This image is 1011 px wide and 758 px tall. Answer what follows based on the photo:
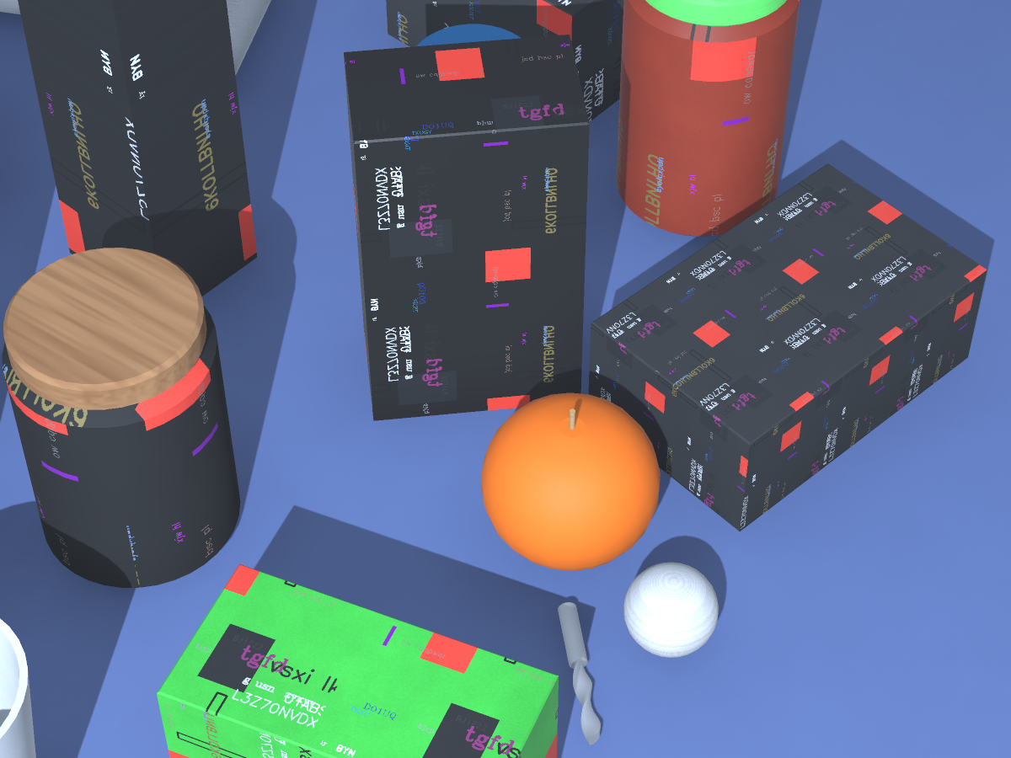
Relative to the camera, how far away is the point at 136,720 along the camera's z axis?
927mm

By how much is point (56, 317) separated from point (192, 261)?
0.176 meters

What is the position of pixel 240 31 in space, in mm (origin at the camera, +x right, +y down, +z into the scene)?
(-142, -186, 1197)

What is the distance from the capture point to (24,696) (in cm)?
79.8

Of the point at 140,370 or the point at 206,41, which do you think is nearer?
the point at 140,370

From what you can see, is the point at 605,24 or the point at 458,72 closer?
the point at 458,72

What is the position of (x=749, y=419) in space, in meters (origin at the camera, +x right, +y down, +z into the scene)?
(0.104, 0.017, 0.957)

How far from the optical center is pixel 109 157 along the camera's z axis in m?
1.021

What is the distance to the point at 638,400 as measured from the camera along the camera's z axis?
39.39 inches

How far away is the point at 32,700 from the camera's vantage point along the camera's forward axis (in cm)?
93.4

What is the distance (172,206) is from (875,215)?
0.327 m

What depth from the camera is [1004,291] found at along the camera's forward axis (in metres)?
1.093

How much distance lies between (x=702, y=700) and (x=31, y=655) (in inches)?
11.19

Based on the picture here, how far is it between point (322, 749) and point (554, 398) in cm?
20.3

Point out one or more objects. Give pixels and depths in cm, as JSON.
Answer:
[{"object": "jar", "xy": [122, 416], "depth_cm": 88.9}]

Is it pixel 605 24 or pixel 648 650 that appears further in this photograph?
pixel 605 24

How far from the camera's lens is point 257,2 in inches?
47.85

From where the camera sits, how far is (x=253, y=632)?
865 mm
